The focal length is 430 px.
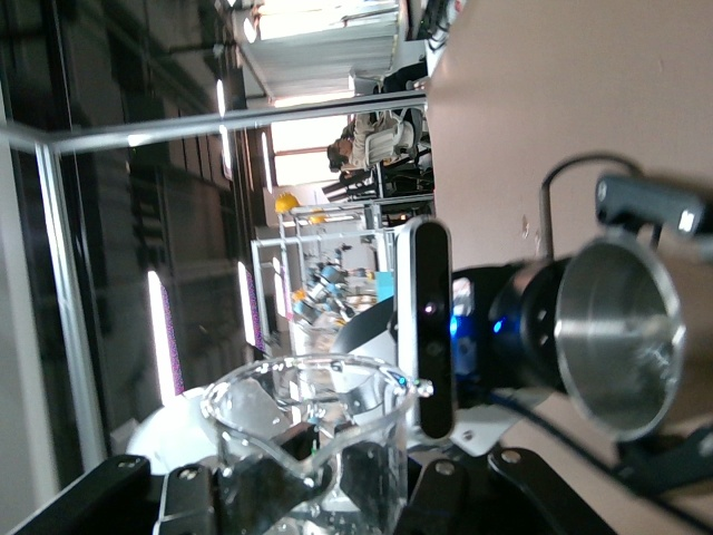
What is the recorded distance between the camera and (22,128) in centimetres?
120.3

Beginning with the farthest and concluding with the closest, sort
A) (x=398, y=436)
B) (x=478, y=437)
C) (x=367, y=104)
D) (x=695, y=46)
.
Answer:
(x=367, y=104) > (x=695, y=46) > (x=478, y=437) > (x=398, y=436)

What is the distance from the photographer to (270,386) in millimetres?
130

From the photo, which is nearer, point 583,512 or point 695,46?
point 583,512

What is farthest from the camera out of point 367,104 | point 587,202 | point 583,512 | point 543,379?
point 367,104

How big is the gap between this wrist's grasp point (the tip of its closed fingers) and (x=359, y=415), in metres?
0.039

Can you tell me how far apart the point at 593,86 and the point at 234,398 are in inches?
18.49

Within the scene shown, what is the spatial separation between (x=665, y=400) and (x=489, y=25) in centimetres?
71.4

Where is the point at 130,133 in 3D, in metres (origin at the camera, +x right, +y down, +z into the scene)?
(-0.670, -0.400, 1.257)

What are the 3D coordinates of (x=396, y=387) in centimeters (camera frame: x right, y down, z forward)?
(1.1, 3.4, 12.6)

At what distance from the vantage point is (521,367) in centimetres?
20.6

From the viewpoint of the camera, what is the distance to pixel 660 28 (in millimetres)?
337

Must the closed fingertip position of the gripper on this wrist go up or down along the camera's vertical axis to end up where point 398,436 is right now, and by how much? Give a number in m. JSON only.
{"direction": "up", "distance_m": 0.018}

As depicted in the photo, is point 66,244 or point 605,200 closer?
point 605,200

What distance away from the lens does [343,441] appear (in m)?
0.104

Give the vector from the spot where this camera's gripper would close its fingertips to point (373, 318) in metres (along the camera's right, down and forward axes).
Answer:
(0.020, -0.029, 0.109)

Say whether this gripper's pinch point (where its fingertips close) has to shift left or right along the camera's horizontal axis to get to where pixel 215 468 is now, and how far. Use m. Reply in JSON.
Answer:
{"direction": "left", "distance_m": 0.024}

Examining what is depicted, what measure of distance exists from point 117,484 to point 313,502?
0.142ft

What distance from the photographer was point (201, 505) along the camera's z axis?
93mm

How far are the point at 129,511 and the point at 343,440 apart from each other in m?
0.050

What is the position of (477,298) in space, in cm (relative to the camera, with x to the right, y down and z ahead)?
(6.2, 1.5, 22.8)

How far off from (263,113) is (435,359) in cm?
123.4

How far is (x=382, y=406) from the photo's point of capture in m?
0.127

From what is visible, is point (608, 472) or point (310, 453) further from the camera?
point (608, 472)

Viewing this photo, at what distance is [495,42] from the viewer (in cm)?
68.2

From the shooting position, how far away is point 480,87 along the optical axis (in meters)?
0.777

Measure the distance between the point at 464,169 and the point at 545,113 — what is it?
40.6 centimetres
